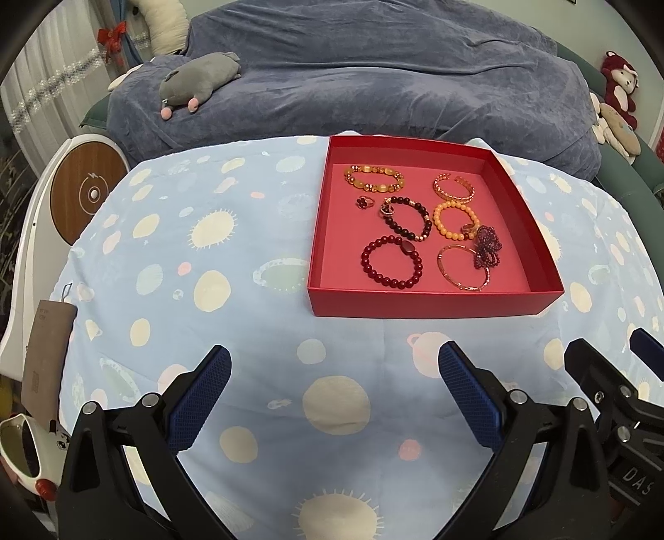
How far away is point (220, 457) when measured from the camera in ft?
0.512

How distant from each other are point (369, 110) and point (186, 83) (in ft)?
2.336

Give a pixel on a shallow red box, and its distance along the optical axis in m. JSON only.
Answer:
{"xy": [432, 300], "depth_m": 0.186}

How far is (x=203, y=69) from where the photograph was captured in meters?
0.681

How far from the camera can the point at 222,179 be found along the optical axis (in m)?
0.355

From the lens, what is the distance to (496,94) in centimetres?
70.7

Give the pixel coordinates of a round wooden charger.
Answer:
(87, 191)

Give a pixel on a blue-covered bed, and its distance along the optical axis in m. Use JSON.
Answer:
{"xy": [374, 75], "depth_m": 0.754}

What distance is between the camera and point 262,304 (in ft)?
0.772

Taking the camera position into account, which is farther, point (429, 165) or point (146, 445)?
point (429, 165)

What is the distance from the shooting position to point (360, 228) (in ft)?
0.921

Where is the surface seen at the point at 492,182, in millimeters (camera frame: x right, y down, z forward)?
(232, -127, 303)

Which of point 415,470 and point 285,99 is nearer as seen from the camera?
point 415,470

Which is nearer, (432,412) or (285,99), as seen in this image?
(432,412)

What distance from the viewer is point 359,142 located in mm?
321

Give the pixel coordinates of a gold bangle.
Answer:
[463, 267]

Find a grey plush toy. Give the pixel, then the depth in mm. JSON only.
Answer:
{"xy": [199, 81], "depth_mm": 687}

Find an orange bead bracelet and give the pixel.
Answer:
[455, 220]

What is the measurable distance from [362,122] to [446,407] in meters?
0.818

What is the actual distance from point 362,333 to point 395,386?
0.055 meters

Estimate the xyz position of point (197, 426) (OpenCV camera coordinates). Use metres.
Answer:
(-0.044, 0.051, 0.063)

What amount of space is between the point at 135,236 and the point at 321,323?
31.8 cm

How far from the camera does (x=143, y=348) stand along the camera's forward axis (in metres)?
0.210
